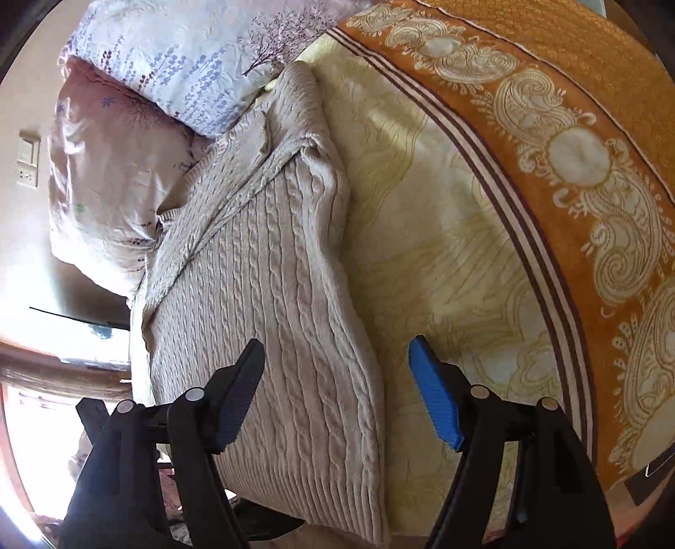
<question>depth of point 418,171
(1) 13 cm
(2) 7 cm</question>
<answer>(1)</answer>
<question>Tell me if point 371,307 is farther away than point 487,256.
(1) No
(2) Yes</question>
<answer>(2)</answer>
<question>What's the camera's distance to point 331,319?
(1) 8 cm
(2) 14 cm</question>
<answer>(2)</answer>
